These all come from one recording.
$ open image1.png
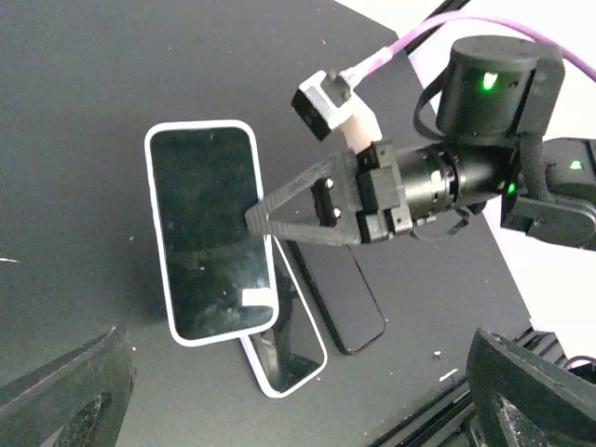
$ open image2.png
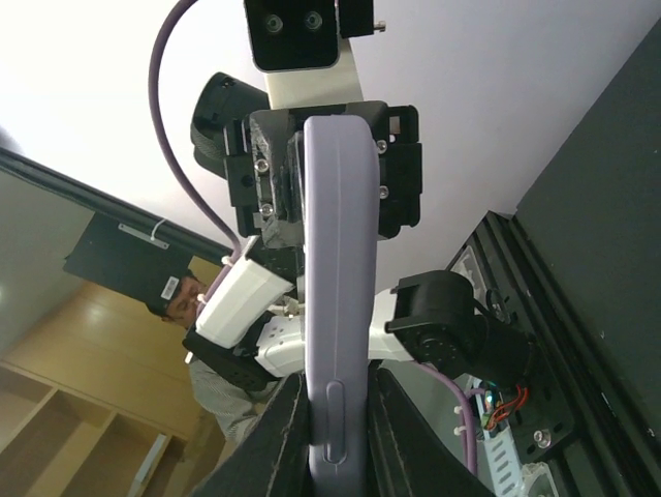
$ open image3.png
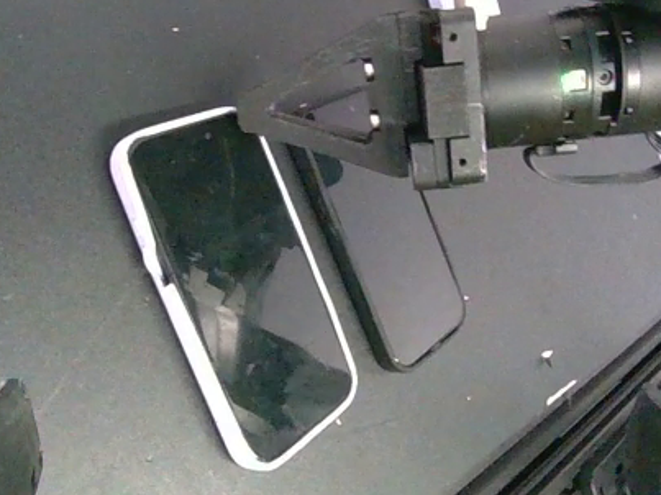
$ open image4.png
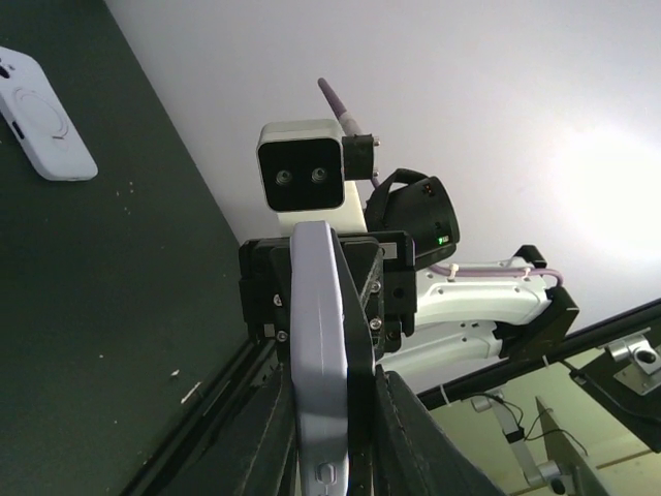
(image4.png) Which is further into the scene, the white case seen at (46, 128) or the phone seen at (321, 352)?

the white case

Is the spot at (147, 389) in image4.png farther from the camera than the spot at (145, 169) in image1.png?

yes

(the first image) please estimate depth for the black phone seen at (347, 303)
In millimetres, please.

408 mm

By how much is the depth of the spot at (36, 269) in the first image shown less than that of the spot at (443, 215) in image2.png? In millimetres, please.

458 mm

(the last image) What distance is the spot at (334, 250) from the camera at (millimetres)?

115 mm

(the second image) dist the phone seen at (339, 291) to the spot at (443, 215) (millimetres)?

667 mm

